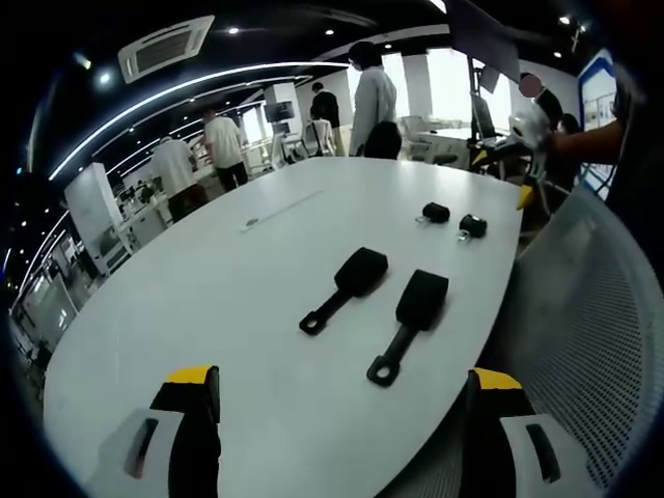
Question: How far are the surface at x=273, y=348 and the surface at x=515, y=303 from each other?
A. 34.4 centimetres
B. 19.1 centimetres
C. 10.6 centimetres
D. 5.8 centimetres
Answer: A.

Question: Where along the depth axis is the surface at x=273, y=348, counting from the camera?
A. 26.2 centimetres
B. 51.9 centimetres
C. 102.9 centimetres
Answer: A.

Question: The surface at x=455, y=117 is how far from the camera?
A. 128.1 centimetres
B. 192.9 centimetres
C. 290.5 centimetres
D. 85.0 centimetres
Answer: C.

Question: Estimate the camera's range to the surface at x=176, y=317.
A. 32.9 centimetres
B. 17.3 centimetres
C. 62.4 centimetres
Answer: A.

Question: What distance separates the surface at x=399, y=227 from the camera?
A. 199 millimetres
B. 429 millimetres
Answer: B.

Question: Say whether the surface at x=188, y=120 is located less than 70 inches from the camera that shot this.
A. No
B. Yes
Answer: A.

